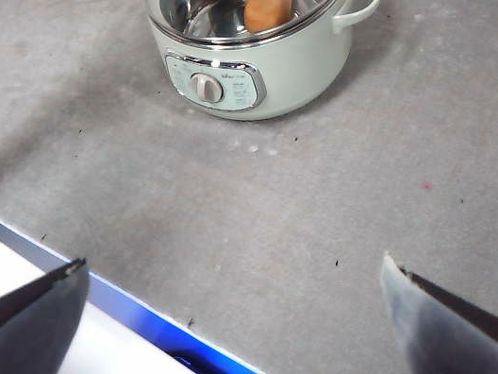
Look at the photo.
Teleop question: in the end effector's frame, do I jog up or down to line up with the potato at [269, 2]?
up
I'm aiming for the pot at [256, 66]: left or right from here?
right
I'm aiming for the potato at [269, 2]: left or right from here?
right
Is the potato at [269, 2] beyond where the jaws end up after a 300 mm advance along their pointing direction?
yes
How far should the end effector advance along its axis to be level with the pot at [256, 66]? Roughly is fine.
35 cm
